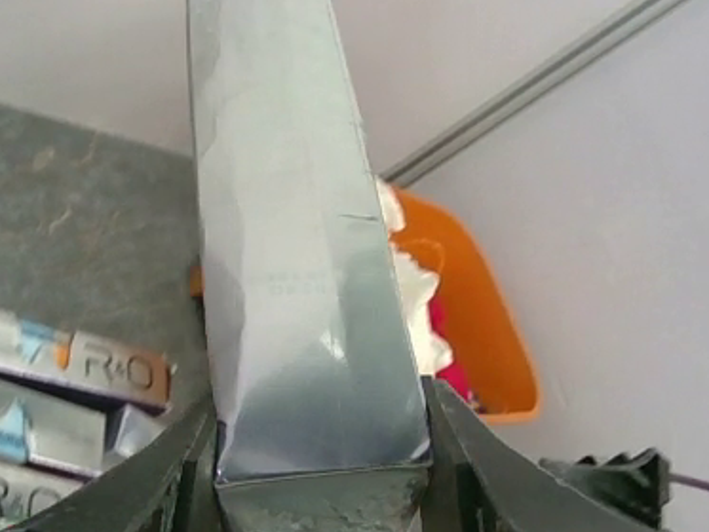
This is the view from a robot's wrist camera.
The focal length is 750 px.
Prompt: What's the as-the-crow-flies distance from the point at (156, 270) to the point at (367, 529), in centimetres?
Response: 61.7 cm

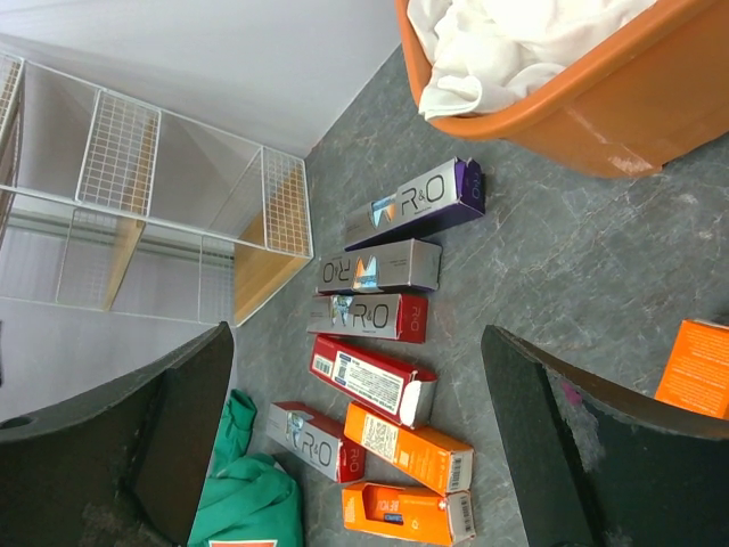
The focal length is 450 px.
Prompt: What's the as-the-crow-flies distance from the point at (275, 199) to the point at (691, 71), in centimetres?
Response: 64.6 cm

